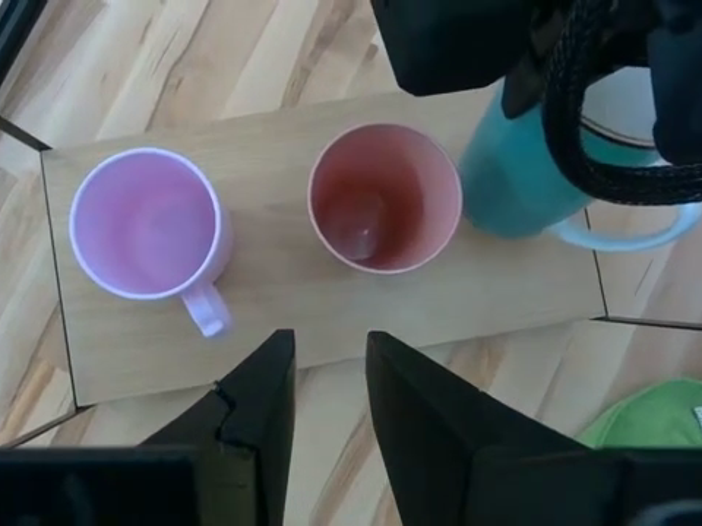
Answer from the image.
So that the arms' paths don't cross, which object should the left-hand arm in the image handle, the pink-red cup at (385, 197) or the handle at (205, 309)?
the handle
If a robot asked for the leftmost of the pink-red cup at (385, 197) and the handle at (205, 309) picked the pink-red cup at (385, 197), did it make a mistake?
yes
